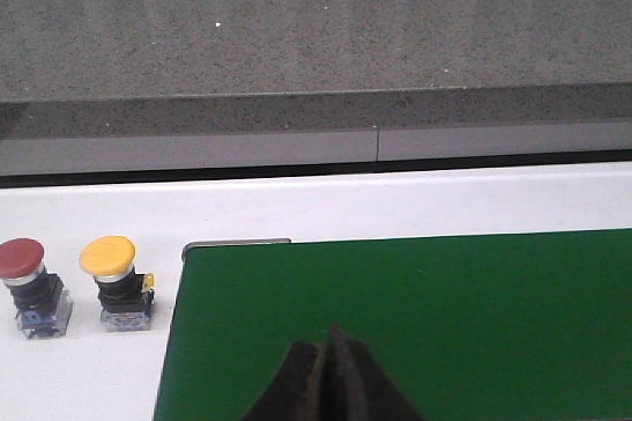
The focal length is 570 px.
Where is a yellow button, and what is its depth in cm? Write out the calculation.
Location: (106, 256)
Opposite edges: (81, 256), (134, 256)
Apparent size = 134 - 81 = 53 px
Real size ≈ 3.6 cm
Distance from the camera = focal length × real size / apparent size = 570 × 3.6 / 53 = 38.7 cm
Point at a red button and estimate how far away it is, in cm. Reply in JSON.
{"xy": [16, 258], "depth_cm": 40.1}
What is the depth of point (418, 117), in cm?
54.2
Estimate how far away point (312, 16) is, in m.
0.632
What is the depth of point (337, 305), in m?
0.375
